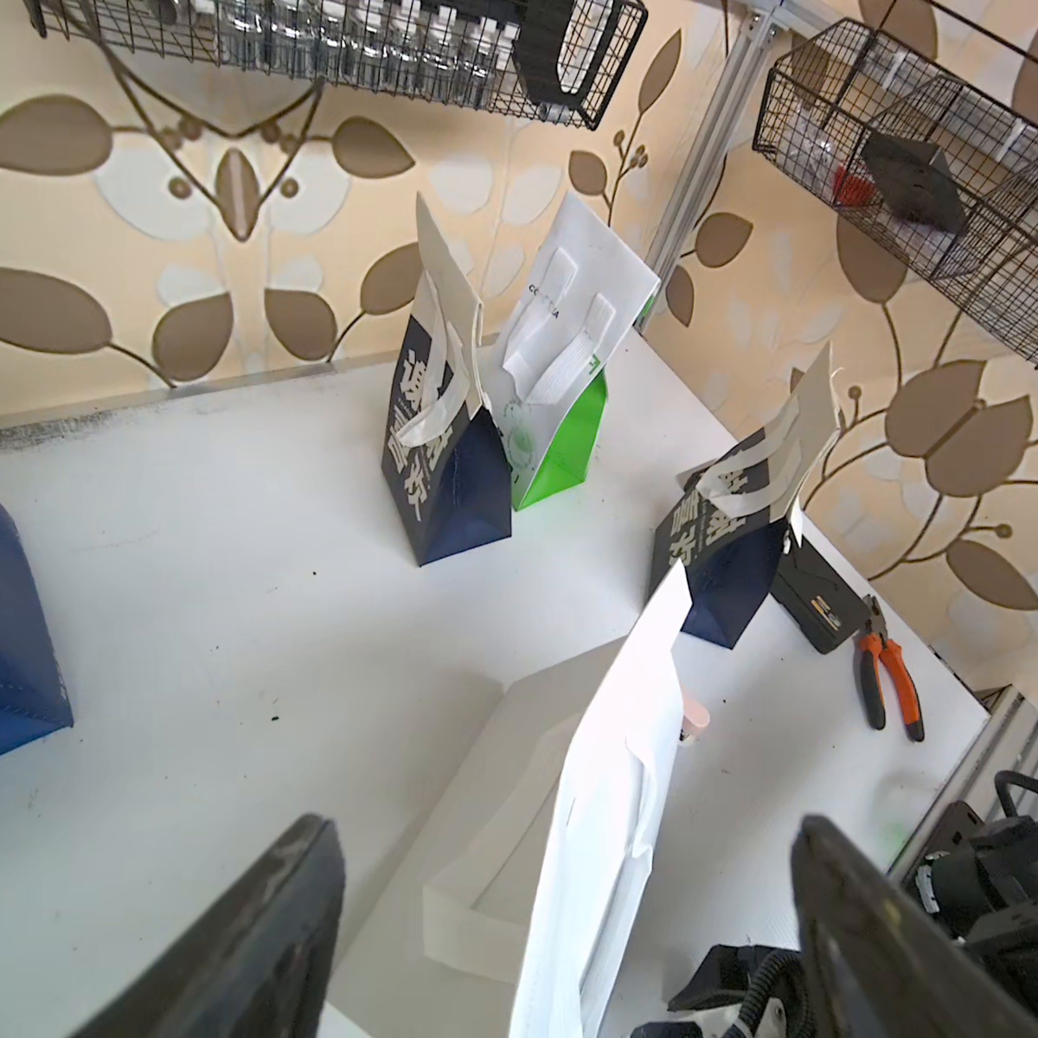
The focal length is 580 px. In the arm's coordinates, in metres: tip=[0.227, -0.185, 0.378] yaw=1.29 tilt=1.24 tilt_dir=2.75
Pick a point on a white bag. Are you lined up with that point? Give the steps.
White bag: pixel (602, 807)
Where the gripper would land if it went straight down: (370, 1031)
Error right in the image ≈ 0.081 m
Error up in the image ≈ 0.071 m
Image right, in the arm's axes = (cos(yaw), sin(yaw)) = (cos(1.29), sin(1.29)) = (0.277, 0.961)
Image up, in the arm's axes = (-sin(yaw), cos(yaw)) = (-0.961, 0.277)
Move = error right · image right + error up · image up = 0.081 · (0.277, 0.961) + 0.071 · (-0.961, 0.277) = (-0.046, 0.098) m
Target = tip + move = (0.227, -0.185) + (-0.046, 0.098) = (0.181, -0.087) m
Length of the move = √((-0.046)² + 0.098²) = 0.108 m
Lined up (within 0.02 m)? 0.108 ≥ 0.02, so no
